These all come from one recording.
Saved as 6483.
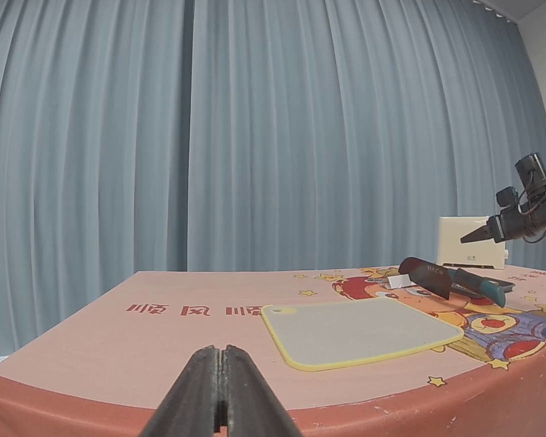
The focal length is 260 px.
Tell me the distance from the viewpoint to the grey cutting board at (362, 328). 13.6 in.
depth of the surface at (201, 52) 46.2 in.
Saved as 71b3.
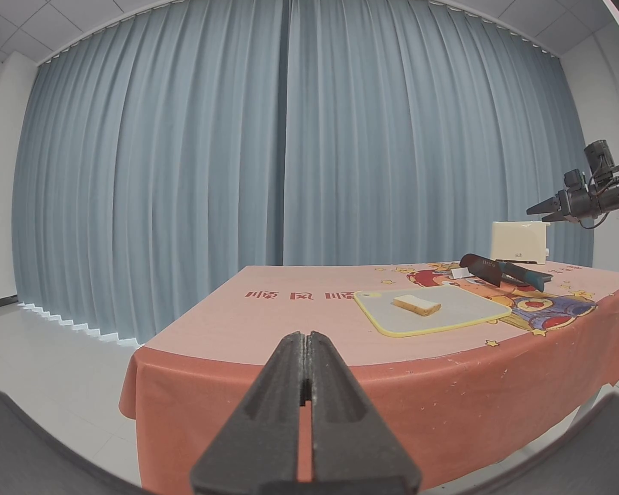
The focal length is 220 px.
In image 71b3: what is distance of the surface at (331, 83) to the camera 46.0 in.
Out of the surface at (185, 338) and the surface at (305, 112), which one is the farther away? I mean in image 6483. The surface at (305, 112).
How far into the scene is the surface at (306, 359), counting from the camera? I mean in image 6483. 10.4 in.
